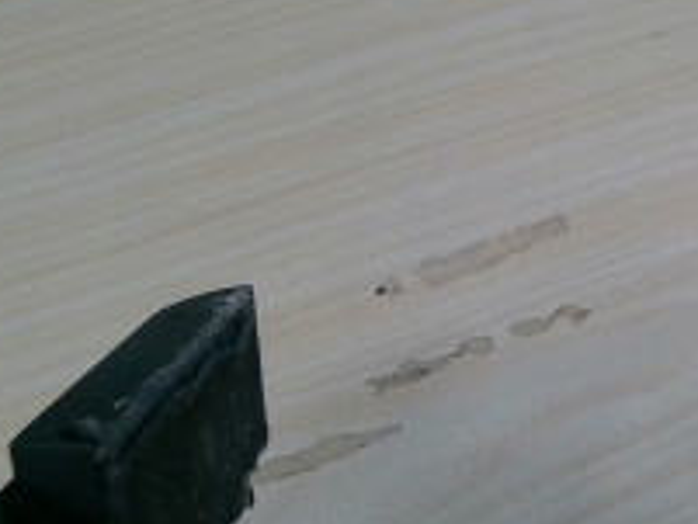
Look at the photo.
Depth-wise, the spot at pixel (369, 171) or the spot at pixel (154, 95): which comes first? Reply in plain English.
The spot at pixel (369, 171) is the nearer one.
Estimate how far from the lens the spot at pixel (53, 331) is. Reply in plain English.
Its depth is about 8.0 inches.
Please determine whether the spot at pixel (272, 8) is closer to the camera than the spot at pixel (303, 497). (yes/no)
no
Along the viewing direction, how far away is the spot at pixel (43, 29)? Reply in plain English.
Estimated at 11.3 inches.
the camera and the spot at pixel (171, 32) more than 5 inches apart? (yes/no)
yes
